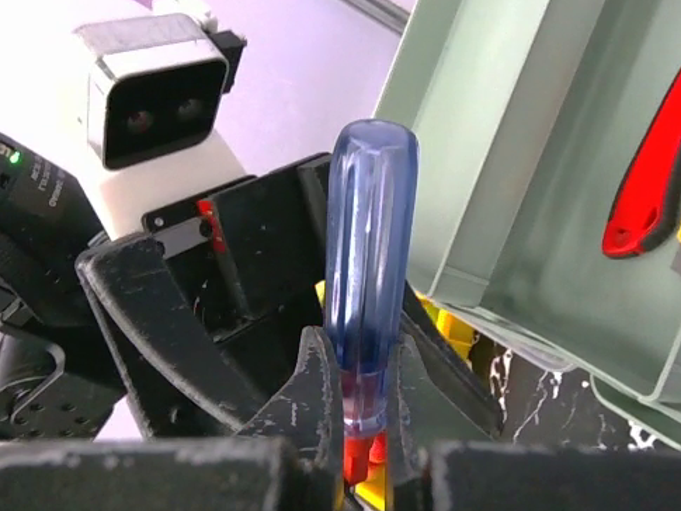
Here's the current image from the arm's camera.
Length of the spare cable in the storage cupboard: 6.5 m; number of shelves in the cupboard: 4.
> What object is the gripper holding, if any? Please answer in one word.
Screwdriver
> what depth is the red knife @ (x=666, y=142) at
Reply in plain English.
About 32.9 cm from the camera.
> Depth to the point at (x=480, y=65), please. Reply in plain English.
About 43.0 cm from the camera.
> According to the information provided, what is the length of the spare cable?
The spare cable is 6.5 m long.
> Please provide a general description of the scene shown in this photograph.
A robotic gripper holds a tool with a translucent blue handle in the foreground, with other black and white robotic hardware behind it. To the right is a grey-green container with a red and black object inside. Part of a black surface with white marbled veins is visible below the container.
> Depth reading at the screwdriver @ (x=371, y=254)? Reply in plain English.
Somewhere near 11.9 cm.
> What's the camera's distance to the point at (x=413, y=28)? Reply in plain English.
Roughly 46.7 cm from the viewpoint.
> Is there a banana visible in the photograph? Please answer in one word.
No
